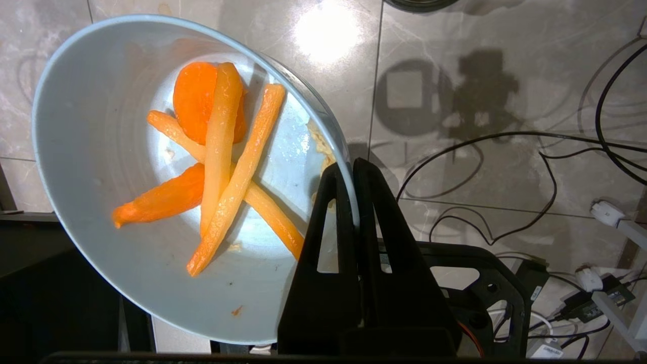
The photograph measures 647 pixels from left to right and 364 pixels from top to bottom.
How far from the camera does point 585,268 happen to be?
697 mm

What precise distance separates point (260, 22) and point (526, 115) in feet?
1.771

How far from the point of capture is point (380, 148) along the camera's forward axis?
68.3cm

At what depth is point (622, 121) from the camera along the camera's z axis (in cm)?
59.1

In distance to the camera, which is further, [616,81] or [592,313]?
[592,313]

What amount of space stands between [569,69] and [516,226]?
32.3cm

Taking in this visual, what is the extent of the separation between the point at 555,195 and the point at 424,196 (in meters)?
0.260

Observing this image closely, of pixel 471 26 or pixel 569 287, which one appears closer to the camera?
pixel 471 26

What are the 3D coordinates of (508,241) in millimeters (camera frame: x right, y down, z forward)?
(402, 128, 716)

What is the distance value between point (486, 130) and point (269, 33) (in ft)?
1.524

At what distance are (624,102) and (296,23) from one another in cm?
61.2

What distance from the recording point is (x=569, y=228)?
2.242ft

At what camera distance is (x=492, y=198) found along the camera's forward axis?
686 millimetres

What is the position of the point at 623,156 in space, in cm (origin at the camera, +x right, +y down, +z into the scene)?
(56.9, -5.1, 61.8)

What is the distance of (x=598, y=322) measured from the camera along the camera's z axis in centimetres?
74.0

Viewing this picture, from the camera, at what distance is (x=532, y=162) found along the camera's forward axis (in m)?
0.644

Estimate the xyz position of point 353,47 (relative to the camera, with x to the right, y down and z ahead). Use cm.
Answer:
(5.3, -25.9, 62.0)

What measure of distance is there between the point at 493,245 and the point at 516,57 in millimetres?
394

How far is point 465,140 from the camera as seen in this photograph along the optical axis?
0.650 m

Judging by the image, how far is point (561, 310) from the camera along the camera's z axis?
75.6 cm
